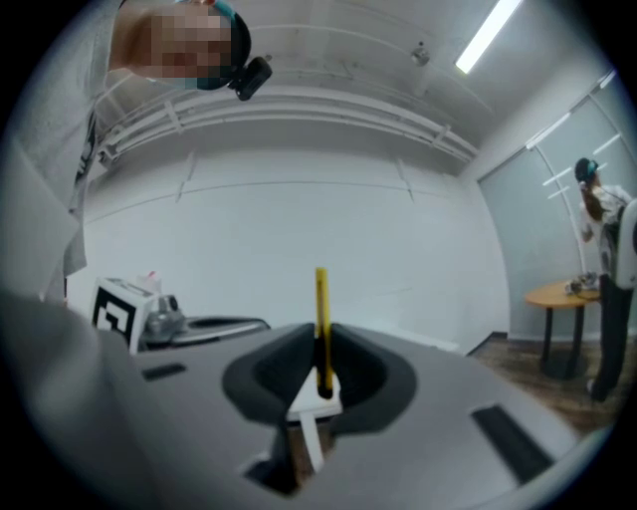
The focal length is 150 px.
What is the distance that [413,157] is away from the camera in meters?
1.76

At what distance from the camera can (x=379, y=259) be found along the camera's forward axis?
1232mm

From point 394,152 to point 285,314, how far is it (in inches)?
90.14

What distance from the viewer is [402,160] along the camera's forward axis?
1.68 meters

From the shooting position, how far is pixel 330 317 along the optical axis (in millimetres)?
1041

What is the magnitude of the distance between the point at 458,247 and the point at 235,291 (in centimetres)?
240.5

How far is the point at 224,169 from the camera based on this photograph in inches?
47.79

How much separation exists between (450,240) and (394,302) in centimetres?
113.6

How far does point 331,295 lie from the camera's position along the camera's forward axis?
3.561ft

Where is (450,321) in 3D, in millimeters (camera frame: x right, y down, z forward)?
(1388, 743, 1220)

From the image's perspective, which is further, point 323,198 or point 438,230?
point 438,230

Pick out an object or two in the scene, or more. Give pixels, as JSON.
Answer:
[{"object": "thin yellow stick", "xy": [321, 309]}]

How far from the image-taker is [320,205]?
1.27 metres

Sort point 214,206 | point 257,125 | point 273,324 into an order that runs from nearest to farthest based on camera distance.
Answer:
point 273,324 < point 214,206 < point 257,125

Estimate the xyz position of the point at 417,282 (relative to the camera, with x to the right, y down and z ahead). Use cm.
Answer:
(90.5, 28.5, 124.6)

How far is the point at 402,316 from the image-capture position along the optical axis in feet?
3.73

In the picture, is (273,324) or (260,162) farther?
(260,162)

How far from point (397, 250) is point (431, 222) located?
672 millimetres
